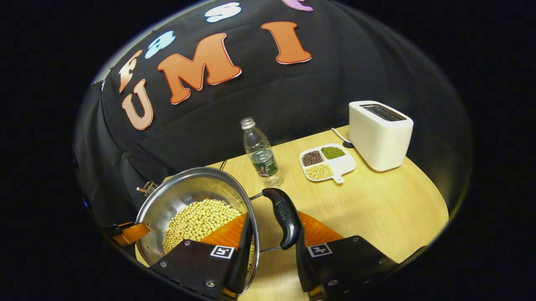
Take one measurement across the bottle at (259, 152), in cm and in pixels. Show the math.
Physical size ≈ 5.7 cm
Opposite edges: (249, 156), (271, 149)
Size in the image = √((271 - 249)² + (156 - 149)²) = 23 px
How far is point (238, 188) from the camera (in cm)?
15.4
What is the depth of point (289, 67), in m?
0.45
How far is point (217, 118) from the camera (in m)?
0.55
